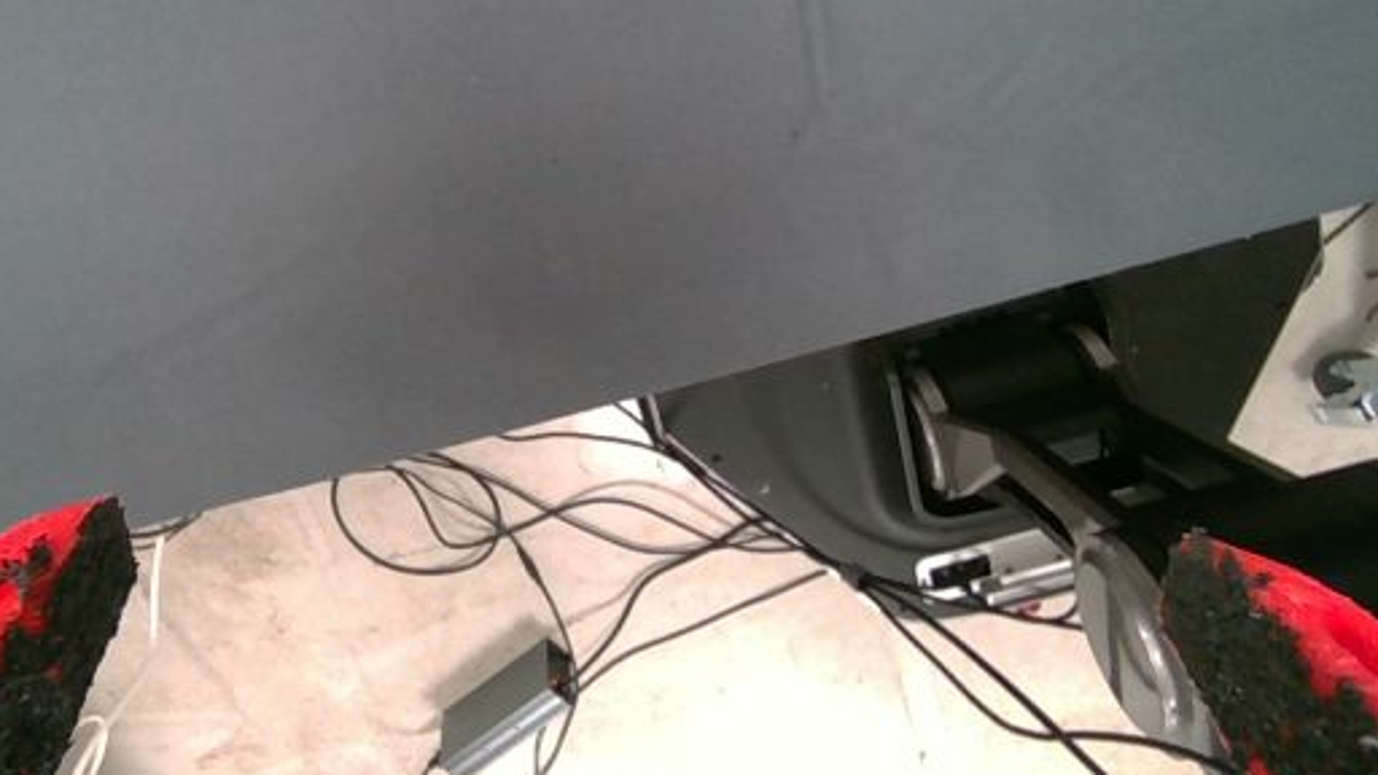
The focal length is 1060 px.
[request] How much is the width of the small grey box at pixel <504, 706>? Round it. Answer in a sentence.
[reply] Measured across, the small grey box at pixel <504, 706> comes to 0.1 m.
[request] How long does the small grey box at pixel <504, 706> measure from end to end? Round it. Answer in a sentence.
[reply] In the real world, the longest dimension of the small grey box at pixel <504, 706> is about 0.3 m.
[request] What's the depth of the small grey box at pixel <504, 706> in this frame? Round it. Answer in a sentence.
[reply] The estimated depth of the small grey box at pixel <504, 706> from the camera is 1.6 m.
